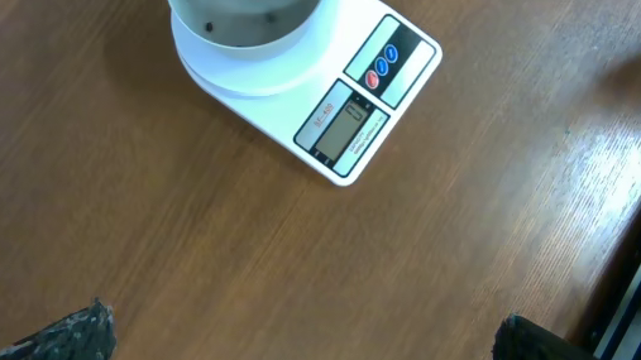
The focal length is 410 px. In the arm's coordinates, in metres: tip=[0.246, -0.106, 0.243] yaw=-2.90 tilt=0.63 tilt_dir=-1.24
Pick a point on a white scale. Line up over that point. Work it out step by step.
White scale: at (325, 95)
Where the gripper would land: (328, 280)
Offset right in the image ≈ -0.002 m
Offset up in the image ≈ 0.154 m
Image right, in the arm's axes = (cos(yaw), sin(yaw)) = (cos(-2.90), sin(-2.90)) = (-0.971, -0.239)
Image up, in the arm's axes = (-sin(yaw), cos(yaw)) = (0.239, -0.971)
Move = offset right × image right + offset up × image up = -0.002 × (-0.971, -0.239) + 0.154 × (0.239, -0.971) = (0.039, -0.149) m
Goal = tip + move = (0.246, -0.106) + (0.039, -0.149) = (0.285, -0.255) m
Length of the move = √(0.039² + (-0.149)²) = 0.154 m
Lined up already (within 0.02 m)? 0.154 ≥ 0.02, so no
